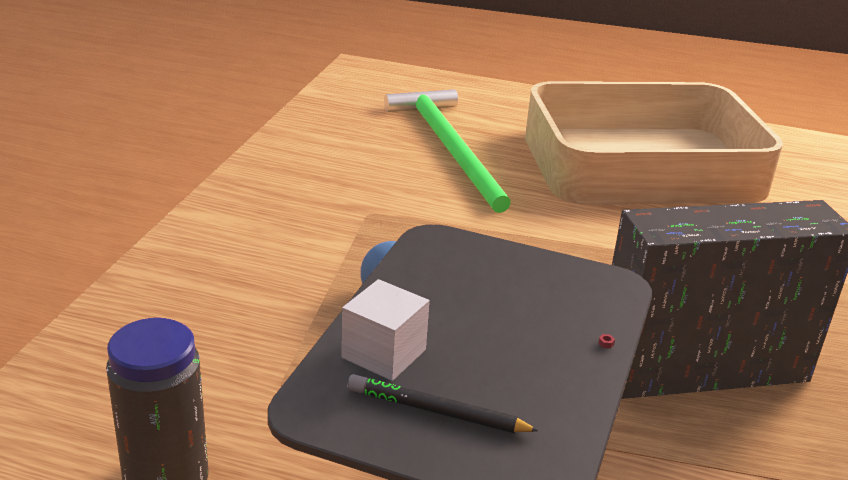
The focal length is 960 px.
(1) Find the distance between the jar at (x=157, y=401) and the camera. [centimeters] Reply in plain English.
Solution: Somewhere near 70.7cm.
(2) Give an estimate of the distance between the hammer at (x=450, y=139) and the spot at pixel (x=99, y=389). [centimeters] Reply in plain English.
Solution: My estimate is 62.3cm.
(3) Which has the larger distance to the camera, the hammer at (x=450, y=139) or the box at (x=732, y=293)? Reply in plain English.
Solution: The hammer is more distant.
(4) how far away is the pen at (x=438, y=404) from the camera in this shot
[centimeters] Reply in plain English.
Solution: 59.5cm.
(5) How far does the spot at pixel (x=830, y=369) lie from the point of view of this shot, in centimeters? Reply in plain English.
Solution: Around 97.2cm.
